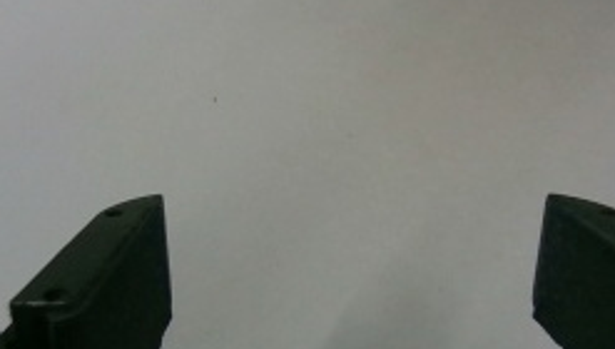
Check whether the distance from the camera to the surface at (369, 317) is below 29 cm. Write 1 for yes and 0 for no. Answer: 1
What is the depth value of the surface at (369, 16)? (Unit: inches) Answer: 9.6
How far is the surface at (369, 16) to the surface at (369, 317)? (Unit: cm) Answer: 14.4
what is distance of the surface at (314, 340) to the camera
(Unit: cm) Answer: 15.4
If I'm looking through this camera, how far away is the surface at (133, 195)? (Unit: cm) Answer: 19.3
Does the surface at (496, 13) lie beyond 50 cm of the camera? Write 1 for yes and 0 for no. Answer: 0
